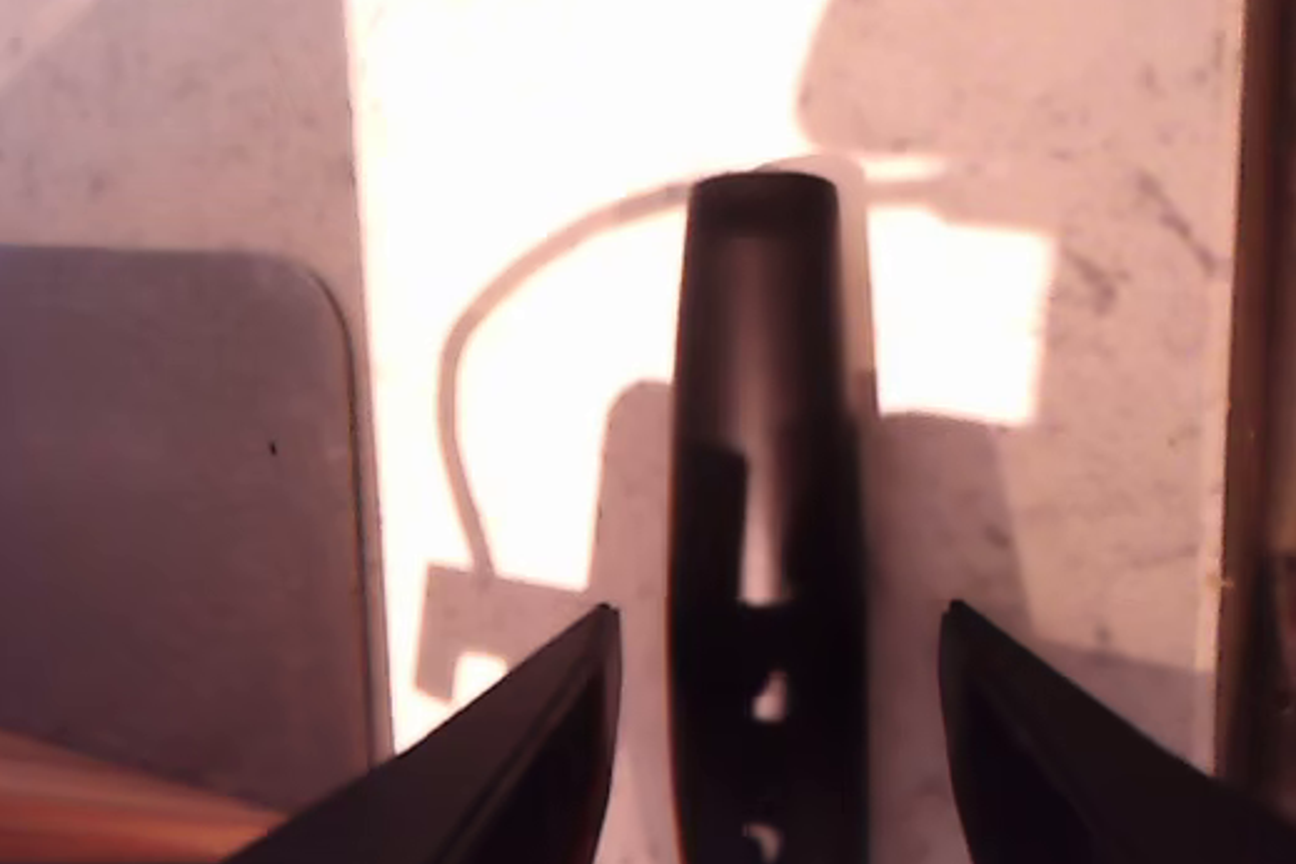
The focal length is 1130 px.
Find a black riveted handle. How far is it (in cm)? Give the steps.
Position in the image: (765, 425)
Edge pixels: (667, 578), (867, 577)
Size in pixels = sqrt((867 - 667)**2 + (578 - 577)**2) = 200 px
Physical size ~ 2.2 cm
Distance from the camera = focal length * physical size / size in pixels = 1130 * 2.2 / 200 = 12.4 cm
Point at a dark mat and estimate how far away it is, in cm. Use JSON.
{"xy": [151, 500], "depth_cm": 18.5}
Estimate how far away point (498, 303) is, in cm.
16.0
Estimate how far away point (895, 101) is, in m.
0.138
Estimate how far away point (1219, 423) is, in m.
0.122
